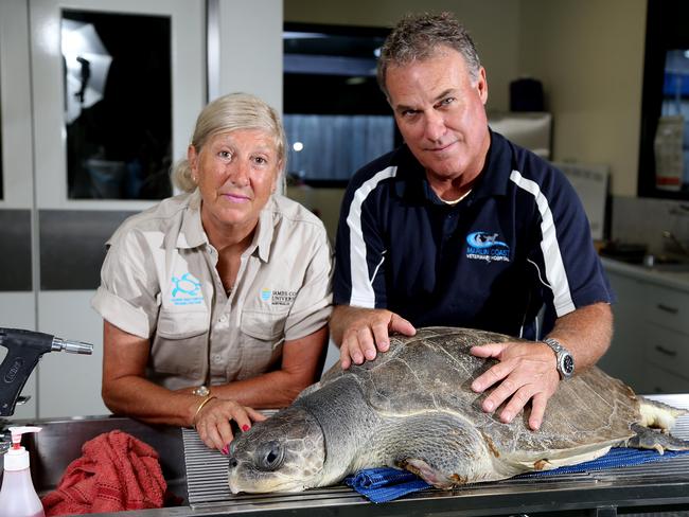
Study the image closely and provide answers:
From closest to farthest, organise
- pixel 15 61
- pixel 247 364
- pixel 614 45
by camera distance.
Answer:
pixel 247 364
pixel 15 61
pixel 614 45

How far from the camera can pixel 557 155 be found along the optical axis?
215 inches

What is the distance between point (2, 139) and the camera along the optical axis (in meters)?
3.12

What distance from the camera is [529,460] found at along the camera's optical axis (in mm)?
1187

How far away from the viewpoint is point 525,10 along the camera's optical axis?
575 cm

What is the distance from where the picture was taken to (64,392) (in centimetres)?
325

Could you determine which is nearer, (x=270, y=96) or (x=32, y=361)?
(x=32, y=361)

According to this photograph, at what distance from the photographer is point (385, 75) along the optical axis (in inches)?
61.9

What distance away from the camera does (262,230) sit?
5.82ft

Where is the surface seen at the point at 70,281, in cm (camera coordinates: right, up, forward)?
(-124, -10, 325)

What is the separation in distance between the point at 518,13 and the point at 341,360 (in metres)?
5.17

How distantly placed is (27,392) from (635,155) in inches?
147

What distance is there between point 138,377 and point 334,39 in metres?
4.32

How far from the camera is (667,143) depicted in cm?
427

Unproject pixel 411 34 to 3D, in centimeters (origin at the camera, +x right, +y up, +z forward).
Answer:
(14, 47, 150)

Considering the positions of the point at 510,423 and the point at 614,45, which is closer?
the point at 510,423

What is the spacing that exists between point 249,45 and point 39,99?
0.95m

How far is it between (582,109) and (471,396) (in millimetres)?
4288

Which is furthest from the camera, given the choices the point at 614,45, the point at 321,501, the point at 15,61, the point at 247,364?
the point at 614,45

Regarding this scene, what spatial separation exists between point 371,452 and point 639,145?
385 centimetres

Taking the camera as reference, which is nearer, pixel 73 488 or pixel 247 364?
pixel 73 488

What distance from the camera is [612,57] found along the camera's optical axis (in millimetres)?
4715

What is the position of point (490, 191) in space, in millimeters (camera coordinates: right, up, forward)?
(337, 156, 1657)
